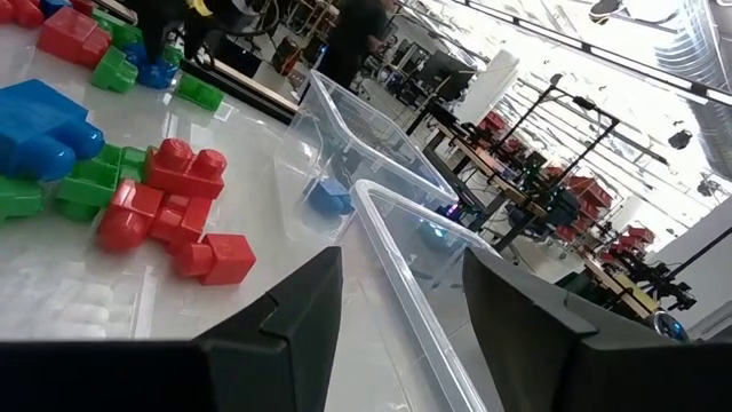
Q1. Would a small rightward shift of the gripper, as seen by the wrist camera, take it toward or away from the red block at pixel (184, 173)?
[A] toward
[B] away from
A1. [B]

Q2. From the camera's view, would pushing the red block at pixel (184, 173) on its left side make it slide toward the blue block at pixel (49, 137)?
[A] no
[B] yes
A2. [A]

